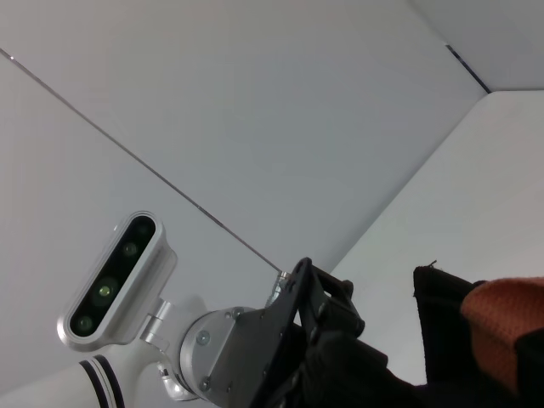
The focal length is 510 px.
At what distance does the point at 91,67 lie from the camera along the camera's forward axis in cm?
64.3

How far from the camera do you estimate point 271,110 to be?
702 millimetres

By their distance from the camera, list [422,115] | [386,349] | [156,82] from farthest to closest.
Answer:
[422,115]
[156,82]
[386,349]

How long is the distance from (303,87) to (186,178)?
0.20m

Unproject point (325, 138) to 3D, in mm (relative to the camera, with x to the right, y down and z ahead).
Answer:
(68, -94, 727)

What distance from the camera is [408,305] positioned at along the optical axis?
574mm

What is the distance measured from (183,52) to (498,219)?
0.43 m

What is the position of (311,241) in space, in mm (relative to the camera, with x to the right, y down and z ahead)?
(50, 54, 761)

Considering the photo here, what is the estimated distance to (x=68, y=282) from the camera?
2.287 feet

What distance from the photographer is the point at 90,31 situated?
63.3cm

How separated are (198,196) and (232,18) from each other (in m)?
0.24

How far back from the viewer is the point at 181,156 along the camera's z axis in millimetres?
691

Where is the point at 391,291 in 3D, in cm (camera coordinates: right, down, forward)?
(13.5, 10.2, 61.5)

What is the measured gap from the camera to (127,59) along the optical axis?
0.65 meters

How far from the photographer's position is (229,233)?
0.73 metres

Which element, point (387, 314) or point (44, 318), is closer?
point (387, 314)

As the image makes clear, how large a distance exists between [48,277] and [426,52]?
59.8 centimetres

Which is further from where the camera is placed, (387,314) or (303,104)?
(303,104)

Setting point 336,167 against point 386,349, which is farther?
point 336,167

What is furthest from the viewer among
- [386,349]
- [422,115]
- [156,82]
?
[422,115]

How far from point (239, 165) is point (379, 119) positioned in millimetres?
211

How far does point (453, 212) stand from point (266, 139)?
0.26 metres

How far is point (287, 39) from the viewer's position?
68.5 cm
